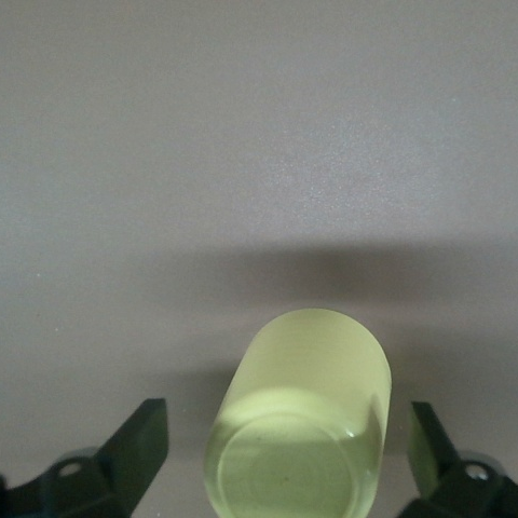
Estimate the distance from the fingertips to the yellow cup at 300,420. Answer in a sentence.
Measured at the fingertips, my distance to the yellow cup at 300,420 is 42 mm.
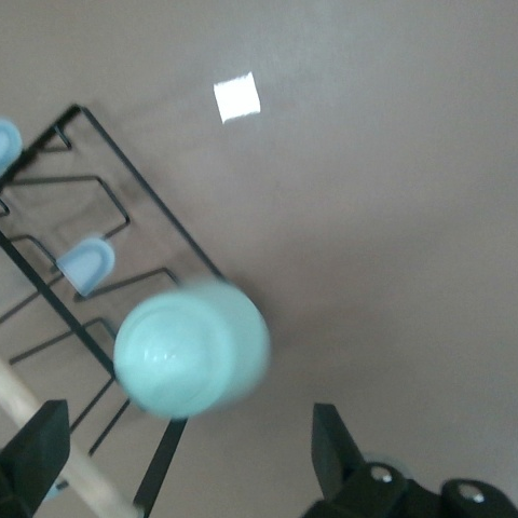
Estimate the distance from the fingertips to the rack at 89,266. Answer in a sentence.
Measured at the fingertips, my distance to the rack at 89,266 is 74 mm.
